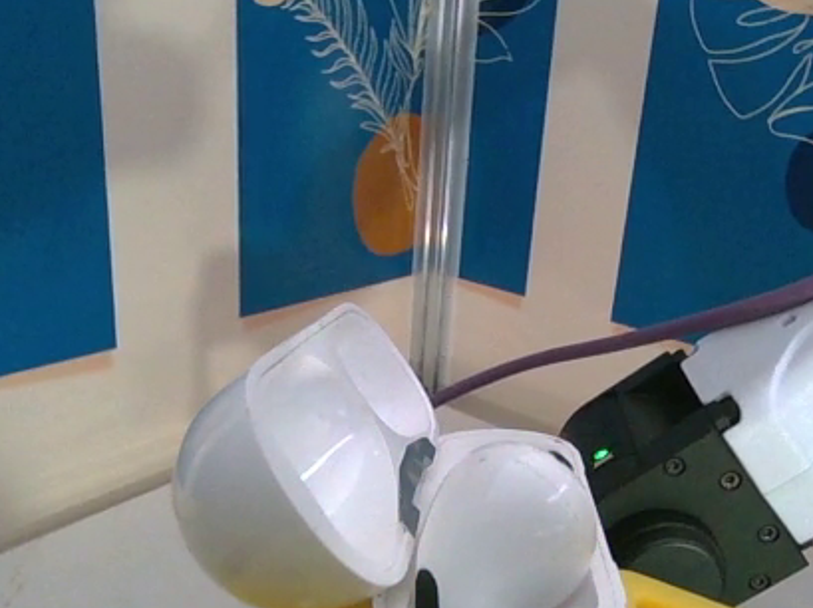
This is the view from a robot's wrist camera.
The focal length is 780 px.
### In a mirrored, selfie-style preview of this shot, which way from the white earbud seen at <509, 533> is the lid: right or left?
right

### If a tool sweeps the lid rightward in the camera image, does the lid get closer to the white earbud seen at <509, 533>?
yes

